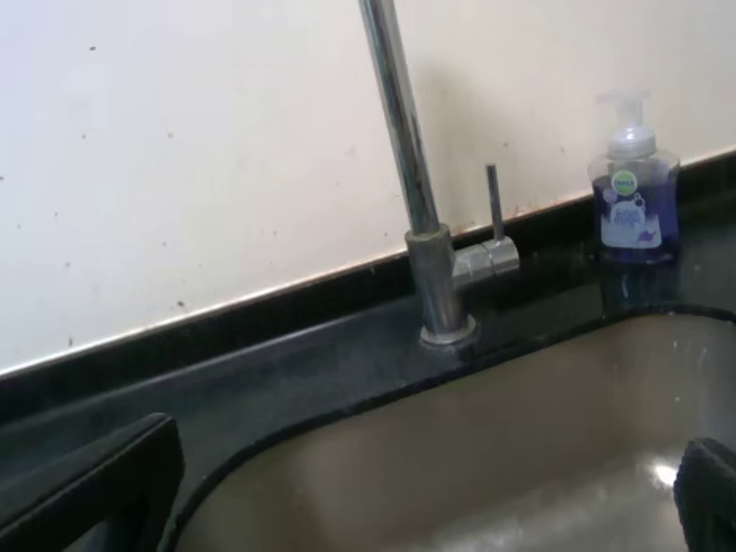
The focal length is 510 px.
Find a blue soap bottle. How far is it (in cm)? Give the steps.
Location: (635, 174)
Endpoints: (634, 93), (634, 263)
Size in the image = 263 - 93 = 170 px
Physical size ≈ 17.1 cm
Depth = focal length · physical size / size in the image = 510 · 17.1 / 170 = 51.3 cm
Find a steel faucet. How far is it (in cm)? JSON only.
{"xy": [447, 271], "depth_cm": 43.9}
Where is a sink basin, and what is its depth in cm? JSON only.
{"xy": [519, 460], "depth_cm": 42.6}
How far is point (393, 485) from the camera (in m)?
0.40
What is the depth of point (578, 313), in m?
0.46
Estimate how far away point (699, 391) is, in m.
0.43
